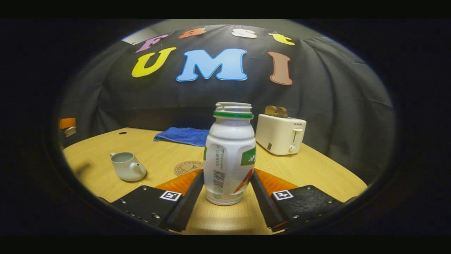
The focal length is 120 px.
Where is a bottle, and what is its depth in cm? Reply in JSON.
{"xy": [229, 151], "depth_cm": 10.3}
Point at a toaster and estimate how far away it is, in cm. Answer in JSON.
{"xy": [289, 131], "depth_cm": 32.5}
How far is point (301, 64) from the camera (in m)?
0.424
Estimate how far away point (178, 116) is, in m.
0.546
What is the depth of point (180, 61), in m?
0.449
